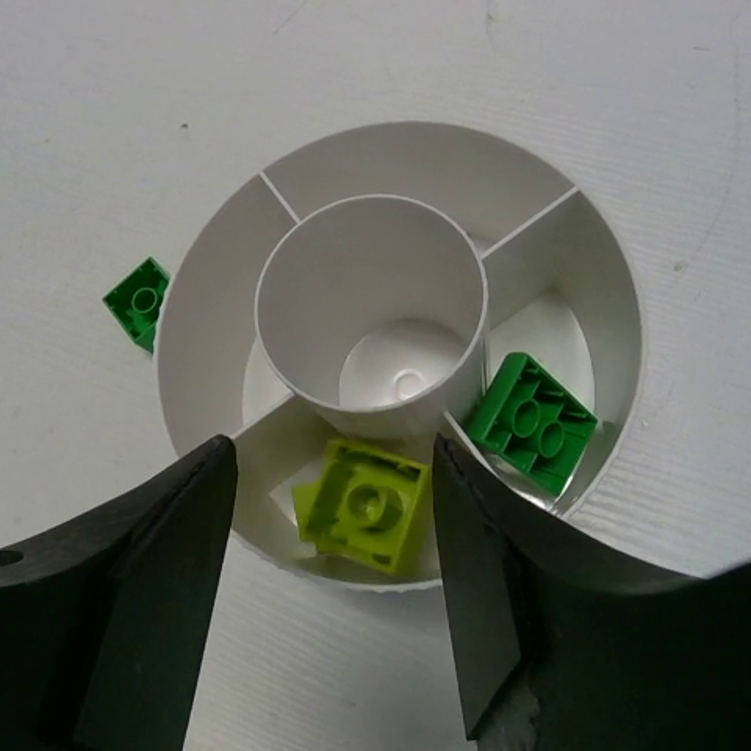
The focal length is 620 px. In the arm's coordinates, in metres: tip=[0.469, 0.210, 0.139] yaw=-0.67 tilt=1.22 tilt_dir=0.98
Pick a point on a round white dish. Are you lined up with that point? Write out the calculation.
Round white dish: pixel (406, 138)
Where the gripper would land if lowered vertically: (357, 474)
Gap right in the image ≈ 0.017 m
Gap up in the image ≈ 0.113 m
Image right, in the arm's axes = (cos(yaw), sin(yaw)) = (cos(-0.67), sin(-0.67)) = (0.784, -0.621)
Image up, in the arm's axes = (-sin(yaw), cos(yaw)) = (0.621, 0.784)
Move = gap right × image right + gap up × image up = 0.017 × (0.784, -0.621) + 0.113 × (0.621, 0.784) = (0.084, 0.078) m
Target = tip + move = (0.469, 0.210) + (0.084, 0.078) = (0.553, 0.288) m
Distance to move = √(0.084² + 0.078²) = 0.115 m
Lined up (within 0.02 m)? 0.115 ≥ 0.02, so no
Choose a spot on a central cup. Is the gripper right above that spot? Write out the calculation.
Central cup: pixel (374, 298)
Where the gripper would land if lowered vertically: (357, 474)
Gap right in the image ≈ 0.000 m
Gap up in the image ≈ 0.069 m
Image right, in the arm's axes = (cos(yaw), sin(yaw)) = (cos(-0.67), sin(-0.67)) = (0.784, -0.621)
Image up, in the arm's axes = (-sin(yaw), cos(yaw)) = (0.621, 0.784)
Move = gap right × image right + gap up × image up = 0.000 × (0.784, -0.621) + 0.069 × (0.621, 0.784) = (0.043, 0.054) m
Target = tip + move = (0.469, 0.210) + (0.043, 0.054) = (0.512, 0.264) m
Distance to move = √(0.043² + 0.054²) = 0.069 m
Lined up (within 0.02 m)? 0.069 ≥ 0.02, so no
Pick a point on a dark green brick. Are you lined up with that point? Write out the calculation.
Dark green brick: pixel (531, 420)
Where the gripper would land if lowered vertically: (357, 474)
Gap right in the image ≈ 0.052 m
Gap up in the image ≈ 0.022 m
Image right, in the arm's axes = (cos(yaw), sin(yaw)) = (cos(-0.67), sin(-0.67)) = (0.784, -0.621)
Image up, in the arm's axes = (-sin(yaw), cos(yaw)) = (0.621, 0.784)
Move = gap right × image right + gap up × image up = 0.052 × (0.784, -0.621) + 0.022 × (0.621, 0.784) = (0.054, -0.015) m
Target = tip + move = (0.469, 0.210) + (0.054, -0.015) = (0.523, 0.195) m
Distance to move = √(0.054² + (-0.015)²) = 0.056 m
Lined up (within 0.02 m)? 0.056 ≥ 0.02, so no
